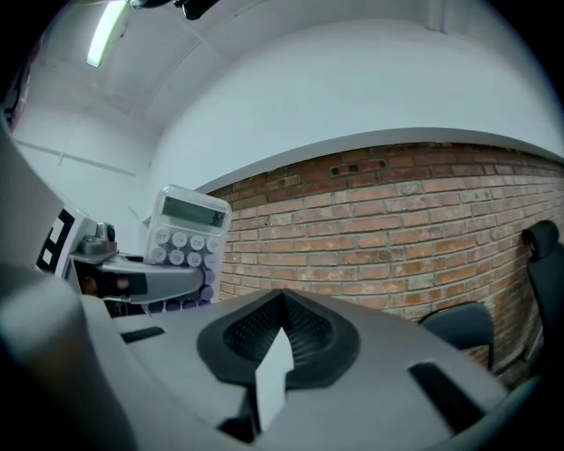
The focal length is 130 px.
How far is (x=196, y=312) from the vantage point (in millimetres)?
62

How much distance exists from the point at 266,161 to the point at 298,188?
0.172 metres

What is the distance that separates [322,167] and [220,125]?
655mm

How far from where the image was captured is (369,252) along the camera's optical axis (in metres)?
0.413

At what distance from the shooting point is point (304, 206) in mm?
537

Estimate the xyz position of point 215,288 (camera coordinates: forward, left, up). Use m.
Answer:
(0.128, 0.073, -0.071)

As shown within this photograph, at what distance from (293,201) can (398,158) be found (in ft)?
1.543

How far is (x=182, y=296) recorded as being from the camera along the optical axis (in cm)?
10.5

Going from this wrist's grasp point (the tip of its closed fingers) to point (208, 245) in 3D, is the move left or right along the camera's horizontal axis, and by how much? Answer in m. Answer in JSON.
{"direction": "left", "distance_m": 0.070}

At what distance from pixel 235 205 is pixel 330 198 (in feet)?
1.601

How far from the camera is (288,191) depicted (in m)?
0.574

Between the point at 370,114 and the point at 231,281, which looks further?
the point at 231,281

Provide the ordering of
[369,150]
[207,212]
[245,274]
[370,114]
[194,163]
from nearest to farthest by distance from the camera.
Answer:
[207,212]
[370,114]
[369,150]
[245,274]
[194,163]

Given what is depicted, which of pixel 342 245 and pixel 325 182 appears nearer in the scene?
pixel 342 245

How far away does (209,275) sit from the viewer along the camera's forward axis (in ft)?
0.408

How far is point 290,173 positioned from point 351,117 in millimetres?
331

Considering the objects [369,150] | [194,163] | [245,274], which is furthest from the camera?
[194,163]

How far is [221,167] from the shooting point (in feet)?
1.918

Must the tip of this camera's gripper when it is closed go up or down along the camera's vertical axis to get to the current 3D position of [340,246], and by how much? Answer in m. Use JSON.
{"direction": "down", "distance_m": 0.028}

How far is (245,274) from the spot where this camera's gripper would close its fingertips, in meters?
0.587

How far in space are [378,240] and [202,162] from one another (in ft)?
3.116

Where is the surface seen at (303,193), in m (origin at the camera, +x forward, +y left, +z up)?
(0.544, -0.091, 0.129)

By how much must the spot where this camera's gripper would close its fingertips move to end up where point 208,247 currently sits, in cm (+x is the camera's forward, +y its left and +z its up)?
(2.1, 7.0, 2.9)

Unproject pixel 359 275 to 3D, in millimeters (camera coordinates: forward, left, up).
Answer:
(419, -276, -184)

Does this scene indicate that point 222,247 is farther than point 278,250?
No

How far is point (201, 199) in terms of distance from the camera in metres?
0.122

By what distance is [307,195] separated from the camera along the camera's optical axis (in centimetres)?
53.5
